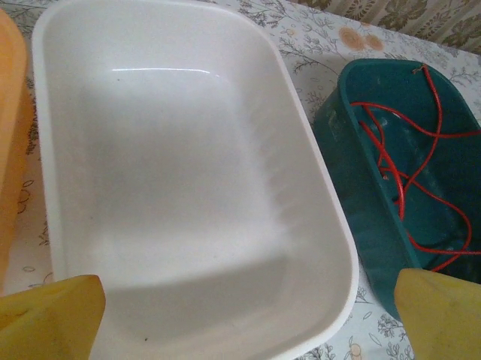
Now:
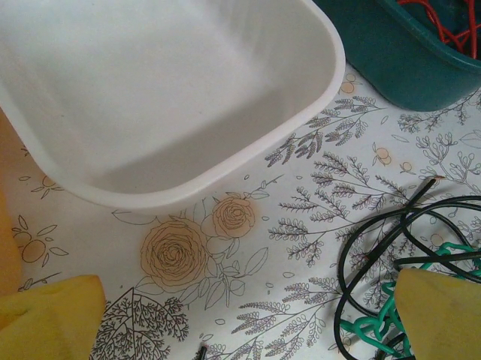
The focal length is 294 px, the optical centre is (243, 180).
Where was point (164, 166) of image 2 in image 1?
[163, 303]
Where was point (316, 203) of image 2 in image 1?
out of view
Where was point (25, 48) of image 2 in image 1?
[87, 135]
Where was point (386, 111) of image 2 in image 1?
[372, 307]
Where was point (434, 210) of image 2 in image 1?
out of view
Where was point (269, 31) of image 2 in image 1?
[302, 213]
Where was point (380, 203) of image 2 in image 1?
out of view
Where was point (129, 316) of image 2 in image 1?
out of view
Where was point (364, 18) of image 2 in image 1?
[383, 236]
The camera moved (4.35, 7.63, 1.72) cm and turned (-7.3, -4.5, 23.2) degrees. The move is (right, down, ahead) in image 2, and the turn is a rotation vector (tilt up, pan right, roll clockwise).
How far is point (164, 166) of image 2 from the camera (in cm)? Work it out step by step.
Match in image 1: (163, 303)
Lens distortion: small
Without the rotation = (163, 303) rotated by (7.3, 4.5, -23.2) degrees = (234, 276)
Disparity in y = 276 - 166 = 110 px
Pixels from centre = 276 - 180 = 96 px
Depth = (focal length · move down - pixels from centre · move ahead) / disparity = (294 · 7.63 - 96 · 1.72) / 110 = (2243.22 - 165.12) / 110 = 2078.1 / 110 = 18.9 cm
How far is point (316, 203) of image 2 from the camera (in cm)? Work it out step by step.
Match in image 1: out of view, so can't triangulate
Estimated depth ≈ 19.4 cm
